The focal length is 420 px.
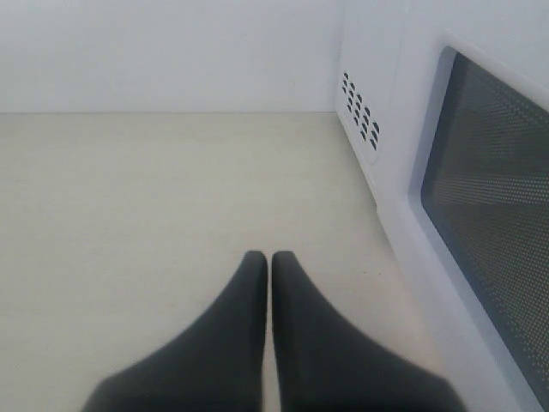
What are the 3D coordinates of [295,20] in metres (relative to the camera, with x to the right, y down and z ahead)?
(0.033, -0.246, 0.627)

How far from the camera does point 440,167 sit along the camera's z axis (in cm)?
33.4

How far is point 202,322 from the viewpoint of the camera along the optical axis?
2.98 inches

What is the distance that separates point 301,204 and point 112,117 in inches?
15.09

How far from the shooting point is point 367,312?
356 mm

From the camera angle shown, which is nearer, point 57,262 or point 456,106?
point 456,106

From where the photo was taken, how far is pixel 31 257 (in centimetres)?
40.9

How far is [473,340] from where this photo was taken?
28.6 centimetres

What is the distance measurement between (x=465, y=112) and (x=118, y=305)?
0.312 m

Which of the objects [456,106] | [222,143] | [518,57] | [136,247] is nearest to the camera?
[518,57]

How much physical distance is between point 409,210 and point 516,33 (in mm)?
177

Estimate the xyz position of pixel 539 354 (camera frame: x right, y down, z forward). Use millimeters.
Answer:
(143, 90, 229)

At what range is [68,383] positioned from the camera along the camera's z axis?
30.1 cm

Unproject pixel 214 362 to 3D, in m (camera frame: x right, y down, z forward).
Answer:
(-0.008, 0.025, 0.061)

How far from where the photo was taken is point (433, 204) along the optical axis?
346 mm

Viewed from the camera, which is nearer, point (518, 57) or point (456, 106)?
point (518, 57)

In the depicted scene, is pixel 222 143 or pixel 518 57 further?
pixel 222 143

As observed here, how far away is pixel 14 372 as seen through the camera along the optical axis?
308 millimetres

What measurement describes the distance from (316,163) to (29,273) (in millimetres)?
351

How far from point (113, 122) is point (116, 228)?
0.283 m

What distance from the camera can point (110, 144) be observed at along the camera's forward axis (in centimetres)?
61.1

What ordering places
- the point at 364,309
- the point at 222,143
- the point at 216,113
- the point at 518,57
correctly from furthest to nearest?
the point at 216,113
the point at 222,143
the point at 364,309
the point at 518,57

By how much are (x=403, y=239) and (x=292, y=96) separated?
1.234 feet
